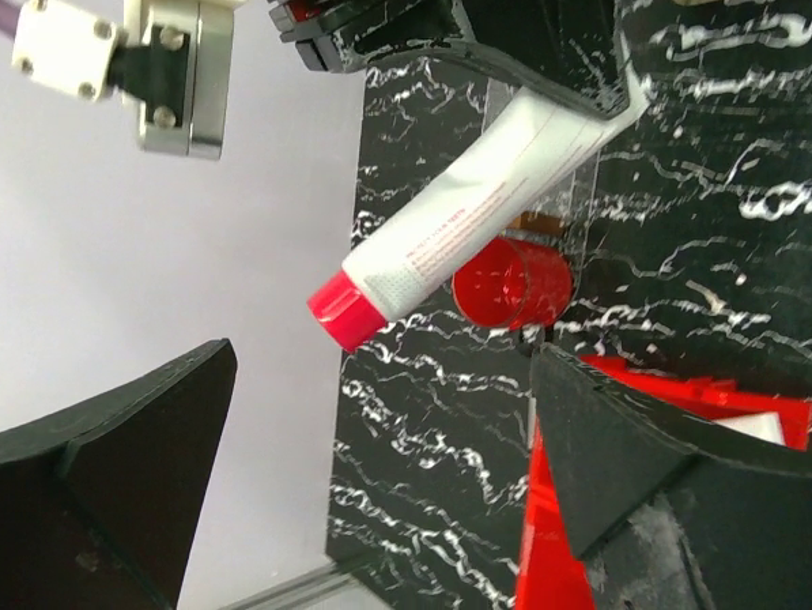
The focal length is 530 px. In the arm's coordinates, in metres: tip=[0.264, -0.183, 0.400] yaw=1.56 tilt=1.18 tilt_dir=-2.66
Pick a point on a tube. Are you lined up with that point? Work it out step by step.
Tube: at (537, 140)
Spot straight below the gripper: (759, 345)
Offset right in the picture ≈ 0.011 m, ignoring height (the point only appears left of the landing spot because of the viewpoint)
Offset up in the picture ≈ 0.076 m
Picture right, in the arm's axes = (cos(yaw), sin(yaw)) = (cos(1.56), sin(1.56)) = (0.011, 1.000)
Picture up, in the arm's axes = (-sin(yaw), cos(yaw)) = (-1.000, 0.011)
Move = offset right × picture right + offset up × picture up = 0.011 × (0.011, 1.000) + 0.076 × (-1.000, 0.011) = (-0.076, 0.012) m
New position = tip + move = (0.264, -0.183) + (-0.076, 0.012) = (0.188, -0.171) m
Length of the move = √((-0.076)² + 0.012²) = 0.077 m
Lined up (within 0.02 m)? 0.077 ≥ 0.02, so no
